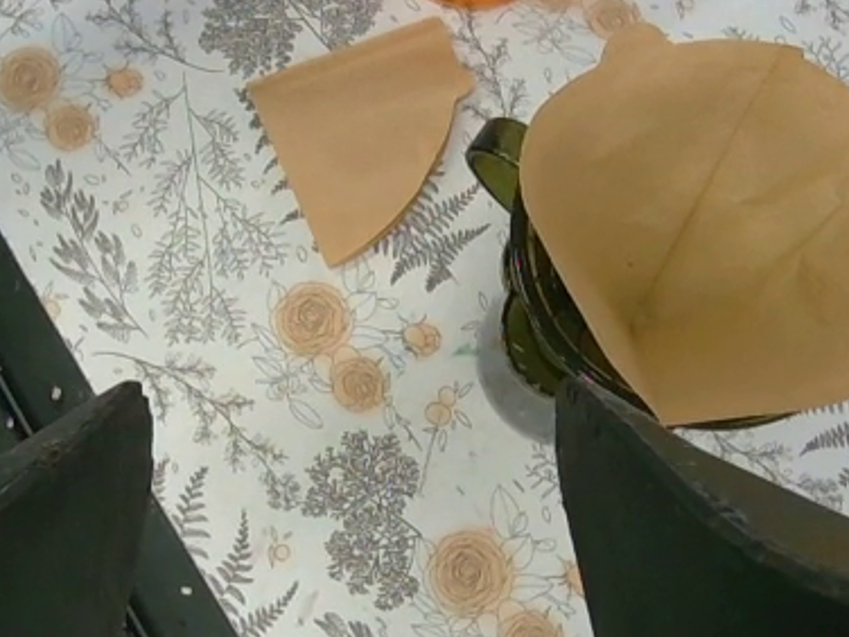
Is the brown paper coffee filter at pixel (723, 202) on the gripper's right or left side? Answer in a sentence. -> In this image, the brown paper coffee filter at pixel (723, 202) sits on the gripper's right.
Checking: how far is the brown paper coffee filter at pixel (723, 202) from my camera right now? No need to be exact. Answer in a sentence. -> The camera is separated from the brown paper coffee filter at pixel (723, 202) by 27 centimeters.
